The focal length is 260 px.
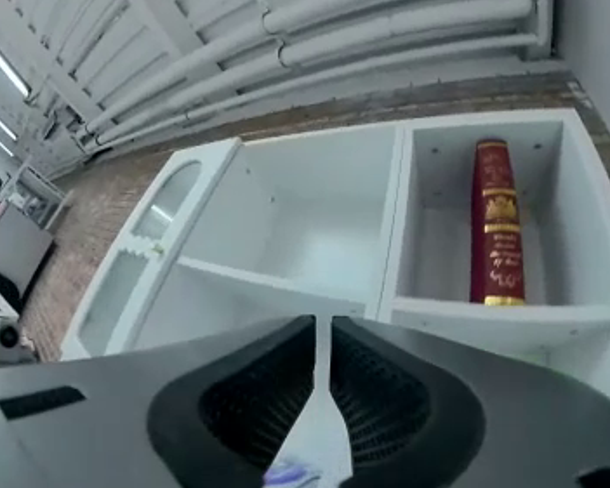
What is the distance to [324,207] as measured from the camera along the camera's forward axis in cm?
72.3

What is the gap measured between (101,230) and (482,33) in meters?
2.410

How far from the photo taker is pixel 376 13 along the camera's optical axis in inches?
37.02

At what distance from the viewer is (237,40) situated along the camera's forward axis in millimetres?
920

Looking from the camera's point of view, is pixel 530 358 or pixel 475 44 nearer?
pixel 530 358

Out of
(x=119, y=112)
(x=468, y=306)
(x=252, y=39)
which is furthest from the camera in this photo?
(x=119, y=112)

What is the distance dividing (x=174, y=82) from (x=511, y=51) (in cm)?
180.0

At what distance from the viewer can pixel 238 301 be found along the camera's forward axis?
0.662 meters

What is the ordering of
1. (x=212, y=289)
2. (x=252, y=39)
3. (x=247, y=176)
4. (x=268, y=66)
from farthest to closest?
(x=268, y=66) > (x=252, y=39) > (x=247, y=176) > (x=212, y=289)

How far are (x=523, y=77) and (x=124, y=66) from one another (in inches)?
110.11

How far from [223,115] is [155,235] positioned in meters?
1.308

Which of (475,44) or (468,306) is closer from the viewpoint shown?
(468,306)

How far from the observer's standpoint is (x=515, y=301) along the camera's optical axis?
0.253 m

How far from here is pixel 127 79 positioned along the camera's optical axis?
183.3 centimetres

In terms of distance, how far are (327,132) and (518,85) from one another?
33.12 inches

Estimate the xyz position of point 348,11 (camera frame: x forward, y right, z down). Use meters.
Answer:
(0.973, 0.203, -1.146)

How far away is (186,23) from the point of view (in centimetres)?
122.0

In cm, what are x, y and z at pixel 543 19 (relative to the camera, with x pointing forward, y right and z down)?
(45.8, 78.6, -70.0)

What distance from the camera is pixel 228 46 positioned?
95.4cm

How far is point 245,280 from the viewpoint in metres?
0.423

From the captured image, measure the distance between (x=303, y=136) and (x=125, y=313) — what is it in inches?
20.19

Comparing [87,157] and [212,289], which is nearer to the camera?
[212,289]

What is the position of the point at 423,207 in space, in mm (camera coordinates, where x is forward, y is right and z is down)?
(552, 267, -77)
